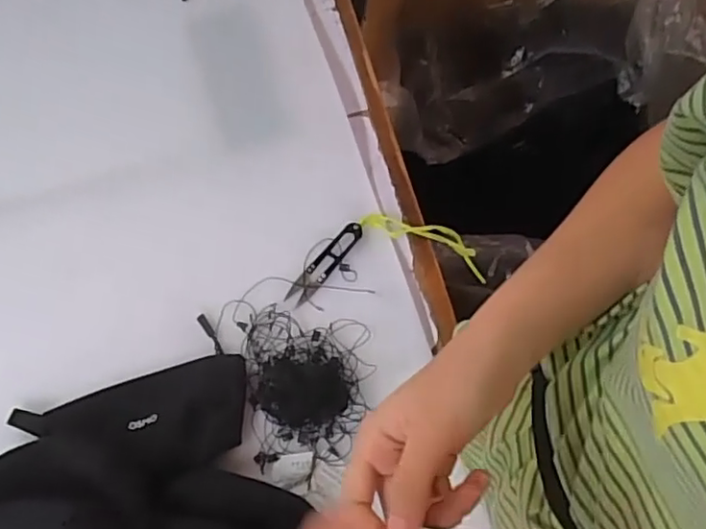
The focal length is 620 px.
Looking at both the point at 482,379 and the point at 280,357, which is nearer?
the point at 482,379

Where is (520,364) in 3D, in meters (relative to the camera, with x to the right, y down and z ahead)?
(0.092, 0.055, 0.347)

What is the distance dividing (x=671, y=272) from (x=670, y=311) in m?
0.017

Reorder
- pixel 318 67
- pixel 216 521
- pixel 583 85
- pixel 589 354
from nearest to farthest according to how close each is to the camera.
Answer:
pixel 589 354, pixel 216 521, pixel 318 67, pixel 583 85

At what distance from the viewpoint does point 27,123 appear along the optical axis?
67.5 centimetres

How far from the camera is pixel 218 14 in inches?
26.53

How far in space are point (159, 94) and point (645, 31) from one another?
0.808 metres

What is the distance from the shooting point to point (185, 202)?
2.230 ft

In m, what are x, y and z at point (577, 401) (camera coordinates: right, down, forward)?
(0.134, 0.082, 0.376)

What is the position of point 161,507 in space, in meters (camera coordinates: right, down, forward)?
(-0.156, 0.198, 0.495)

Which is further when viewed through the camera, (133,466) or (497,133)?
(497,133)

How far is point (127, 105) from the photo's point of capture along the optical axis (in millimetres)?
672

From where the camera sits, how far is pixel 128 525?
1.528 ft

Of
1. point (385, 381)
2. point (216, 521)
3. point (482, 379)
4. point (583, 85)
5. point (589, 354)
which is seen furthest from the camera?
point (583, 85)

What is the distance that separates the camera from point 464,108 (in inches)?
44.90

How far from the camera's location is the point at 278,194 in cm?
69.0

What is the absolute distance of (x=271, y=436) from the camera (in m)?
0.568

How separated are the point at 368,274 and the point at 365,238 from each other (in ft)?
0.120

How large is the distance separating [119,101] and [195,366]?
1.029 ft

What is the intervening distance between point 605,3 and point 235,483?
1036 mm

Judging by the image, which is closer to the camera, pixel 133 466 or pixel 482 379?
pixel 482 379

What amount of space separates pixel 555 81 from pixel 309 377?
829mm

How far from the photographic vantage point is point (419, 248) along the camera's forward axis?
626 millimetres
